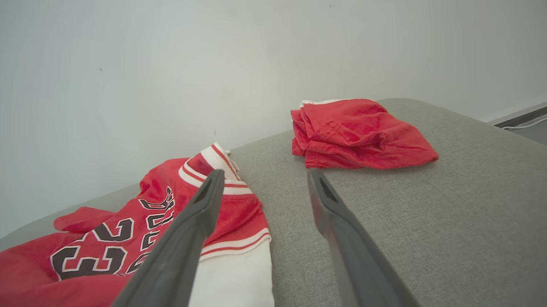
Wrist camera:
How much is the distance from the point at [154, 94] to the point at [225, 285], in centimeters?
approx 48.7 cm
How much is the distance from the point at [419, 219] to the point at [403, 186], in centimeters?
approx 4.1 cm
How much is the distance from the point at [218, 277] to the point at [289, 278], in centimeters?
approx 5.9 cm
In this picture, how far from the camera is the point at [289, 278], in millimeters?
Depth: 171 mm.
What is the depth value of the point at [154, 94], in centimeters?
50.1 cm or so.
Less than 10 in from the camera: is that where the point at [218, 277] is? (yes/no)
yes
